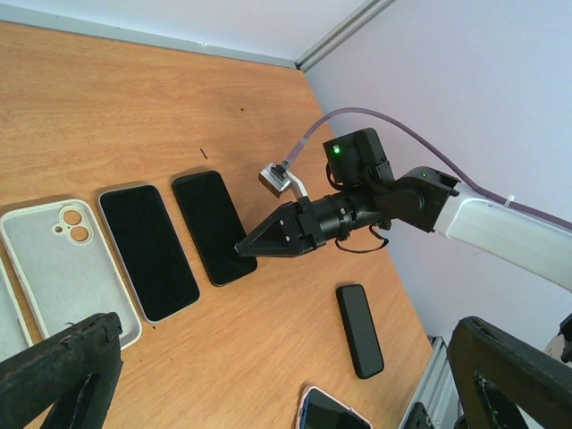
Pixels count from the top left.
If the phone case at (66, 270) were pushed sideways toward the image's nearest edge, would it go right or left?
left
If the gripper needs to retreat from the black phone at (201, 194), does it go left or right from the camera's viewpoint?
right
